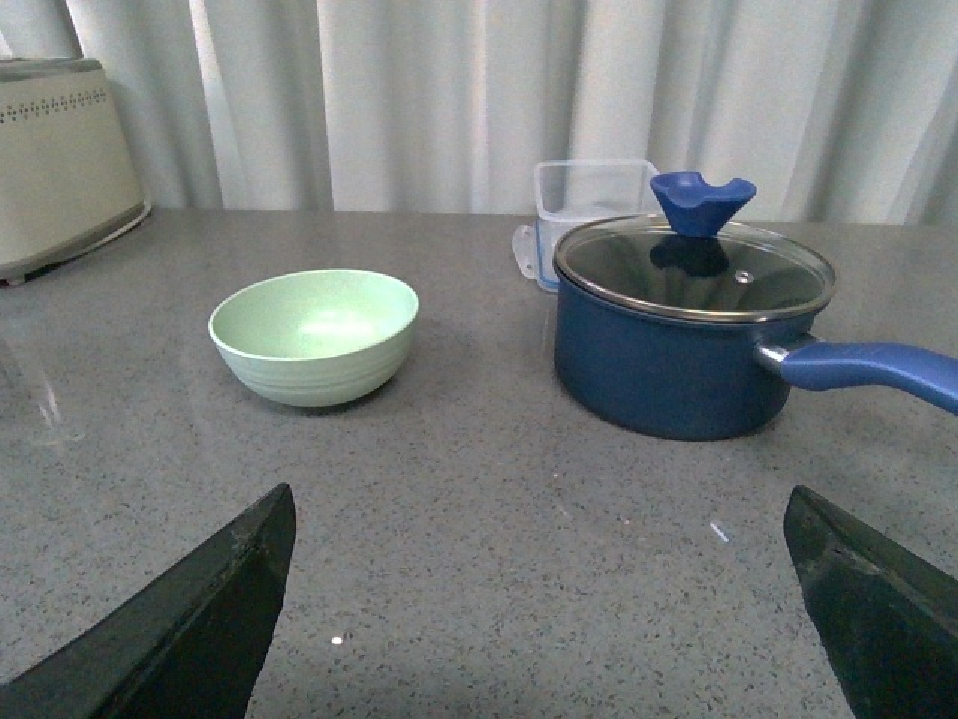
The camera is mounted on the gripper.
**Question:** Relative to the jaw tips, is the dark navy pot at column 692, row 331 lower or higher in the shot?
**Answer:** The dark navy pot at column 692, row 331 is higher in the shot.

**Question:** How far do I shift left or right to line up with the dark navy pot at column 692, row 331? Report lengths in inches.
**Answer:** Close to 4.1in right.

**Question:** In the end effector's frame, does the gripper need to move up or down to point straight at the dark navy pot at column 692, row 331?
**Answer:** It's down in the gripper's frame.

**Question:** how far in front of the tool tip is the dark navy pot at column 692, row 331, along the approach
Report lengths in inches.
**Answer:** The dark navy pot at column 692, row 331: 8.3in.

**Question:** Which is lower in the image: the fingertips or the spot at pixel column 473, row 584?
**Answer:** The spot at pixel column 473, row 584 is lower in the image.

